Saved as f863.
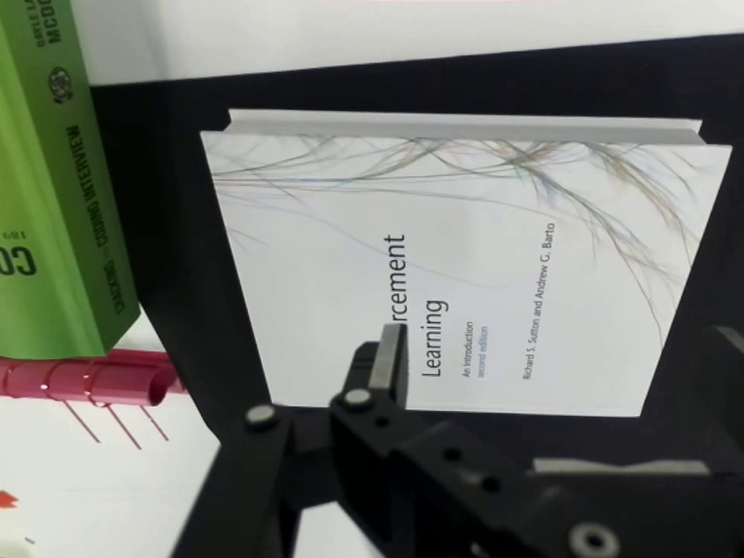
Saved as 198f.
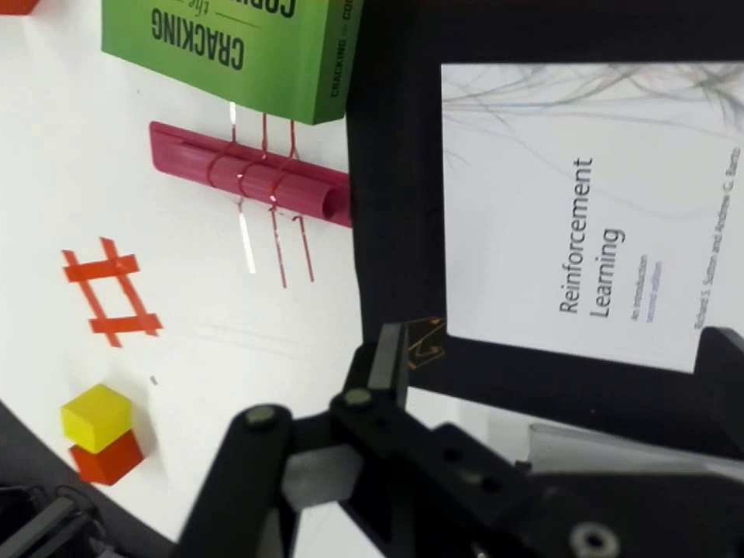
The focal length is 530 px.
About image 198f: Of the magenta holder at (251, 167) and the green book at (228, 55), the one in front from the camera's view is the green book.
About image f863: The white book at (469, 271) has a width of 23.6 cm.
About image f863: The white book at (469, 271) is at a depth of 27.8 cm.
